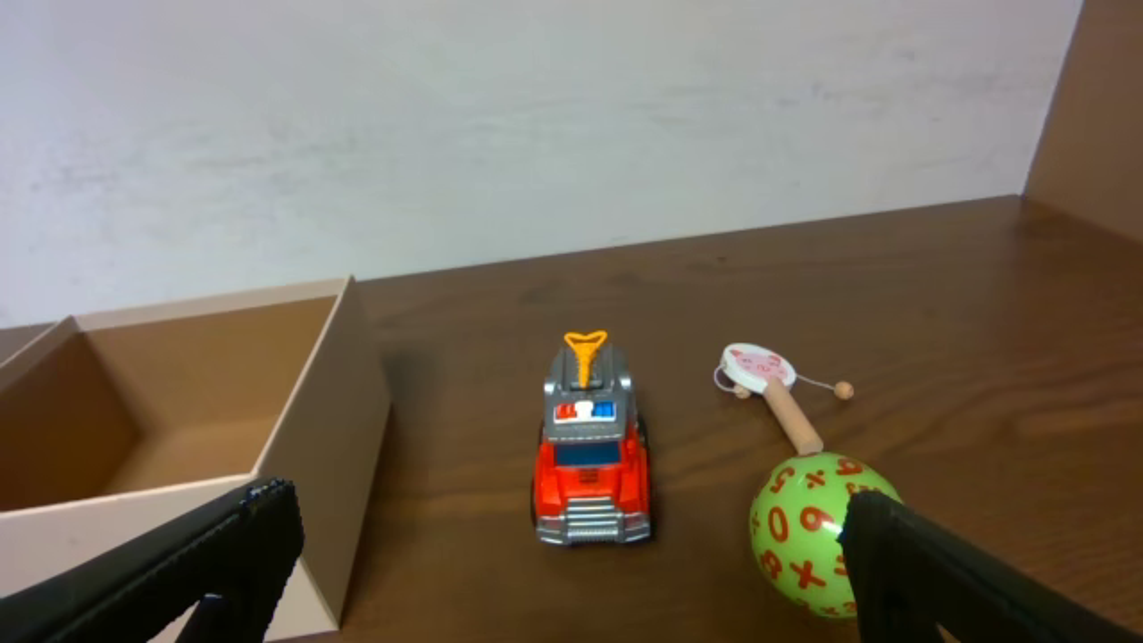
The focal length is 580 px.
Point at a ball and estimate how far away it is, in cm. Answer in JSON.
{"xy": [799, 506], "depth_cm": 23.5}
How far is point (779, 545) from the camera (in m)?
0.239
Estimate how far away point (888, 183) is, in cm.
62.1
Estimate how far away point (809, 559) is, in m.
0.229
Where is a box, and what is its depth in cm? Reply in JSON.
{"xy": [172, 400], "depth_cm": 40.9}
